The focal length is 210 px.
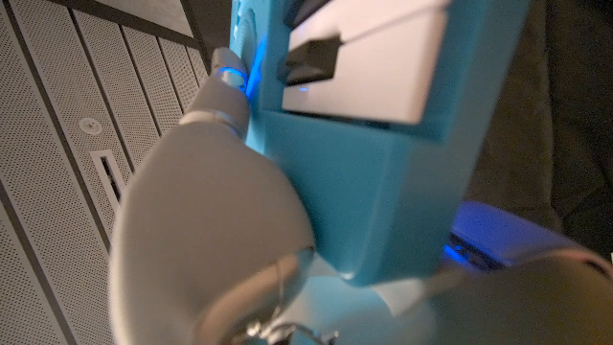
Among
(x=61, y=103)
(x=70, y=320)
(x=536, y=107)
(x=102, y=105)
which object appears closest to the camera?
(x=536, y=107)

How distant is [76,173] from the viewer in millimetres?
895

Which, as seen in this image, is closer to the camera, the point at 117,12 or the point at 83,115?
the point at 83,115

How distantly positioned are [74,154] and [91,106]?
0.231 metres

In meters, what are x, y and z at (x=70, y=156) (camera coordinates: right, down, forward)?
(-0.996, -0.102, 0.892)

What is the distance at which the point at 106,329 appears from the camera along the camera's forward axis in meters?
0.867

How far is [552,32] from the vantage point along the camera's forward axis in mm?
369

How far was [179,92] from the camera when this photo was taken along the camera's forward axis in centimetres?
139.7

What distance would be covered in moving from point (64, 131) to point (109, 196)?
292 millimetres

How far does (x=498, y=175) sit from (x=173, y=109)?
159.1cm

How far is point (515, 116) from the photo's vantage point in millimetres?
423

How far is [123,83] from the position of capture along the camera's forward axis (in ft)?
3.678

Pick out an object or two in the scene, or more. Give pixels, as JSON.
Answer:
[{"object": "blue casing", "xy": [384, 172]}]

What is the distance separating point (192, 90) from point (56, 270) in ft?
3.747

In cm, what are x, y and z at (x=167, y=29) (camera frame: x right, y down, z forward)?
(-92.9, -93.6, 140.5)

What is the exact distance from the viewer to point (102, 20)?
1.096 metres

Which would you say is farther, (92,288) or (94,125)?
(94,125)

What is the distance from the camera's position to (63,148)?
2.889ft
